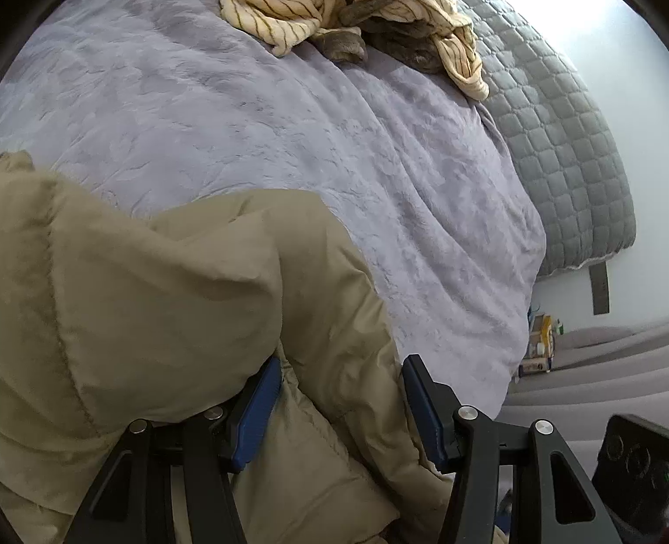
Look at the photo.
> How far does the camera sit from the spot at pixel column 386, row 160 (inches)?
approximately 14.6 inches
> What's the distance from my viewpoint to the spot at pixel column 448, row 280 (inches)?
approximately 16.1 inches
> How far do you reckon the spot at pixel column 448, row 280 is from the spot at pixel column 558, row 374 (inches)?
approximately 37.4 inches
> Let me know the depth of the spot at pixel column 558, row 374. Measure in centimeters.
approximately 79.7 centimeters
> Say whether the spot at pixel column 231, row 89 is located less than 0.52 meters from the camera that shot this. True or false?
true
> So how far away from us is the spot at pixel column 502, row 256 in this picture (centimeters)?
approximately 47.8 centimeters
